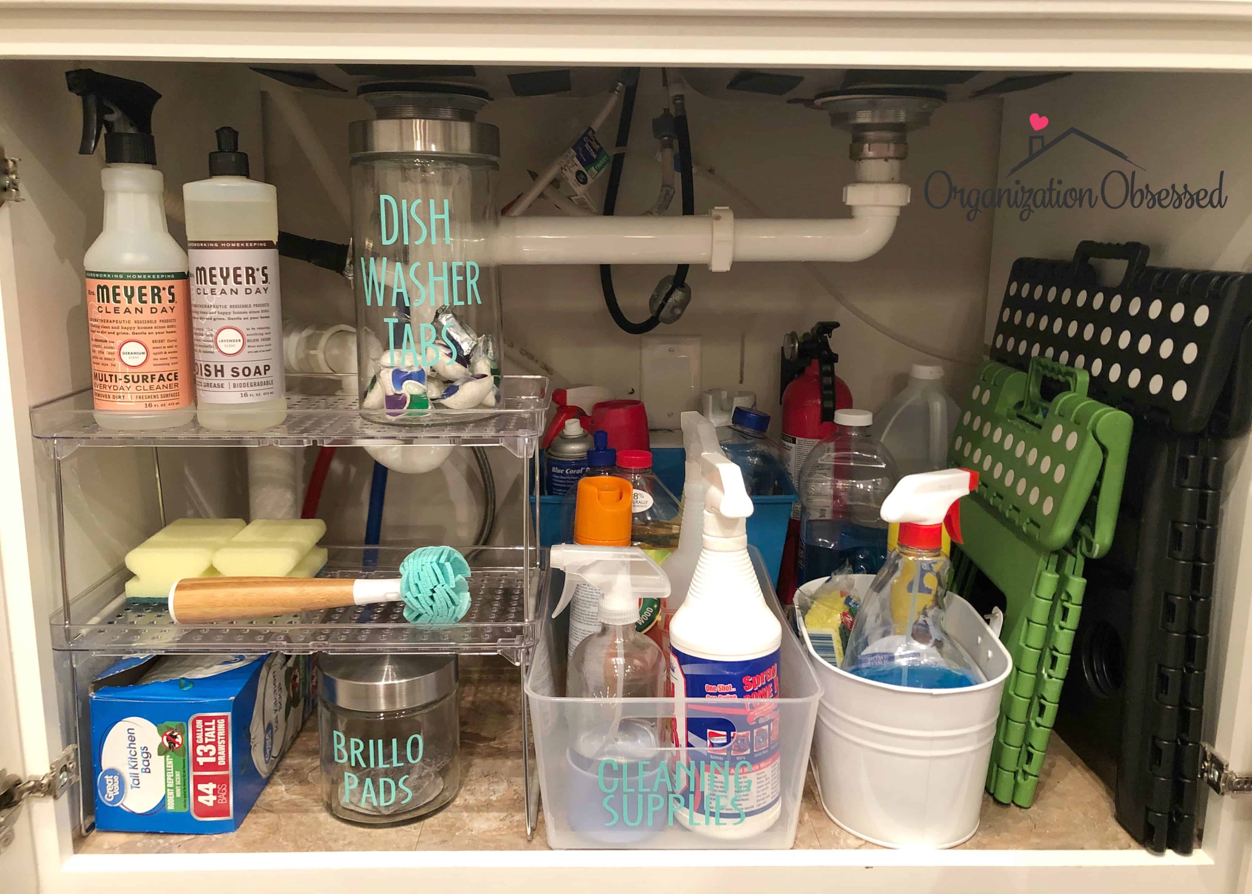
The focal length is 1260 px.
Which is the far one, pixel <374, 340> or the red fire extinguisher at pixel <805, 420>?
The red fire extinguisher at pixel <805, 420>.

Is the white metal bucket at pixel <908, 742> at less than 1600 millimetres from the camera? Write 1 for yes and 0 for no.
1

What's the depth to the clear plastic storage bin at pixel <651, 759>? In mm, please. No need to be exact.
About 897 millimetres.

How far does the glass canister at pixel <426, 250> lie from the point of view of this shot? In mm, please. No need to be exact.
About 966 millimetres.

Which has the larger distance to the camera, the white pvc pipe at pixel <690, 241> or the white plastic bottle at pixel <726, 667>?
The white pvc pipe.

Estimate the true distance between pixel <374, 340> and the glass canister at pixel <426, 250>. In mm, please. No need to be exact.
About 81 millimetres.

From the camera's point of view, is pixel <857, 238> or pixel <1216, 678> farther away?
Pixel <857, 238>.

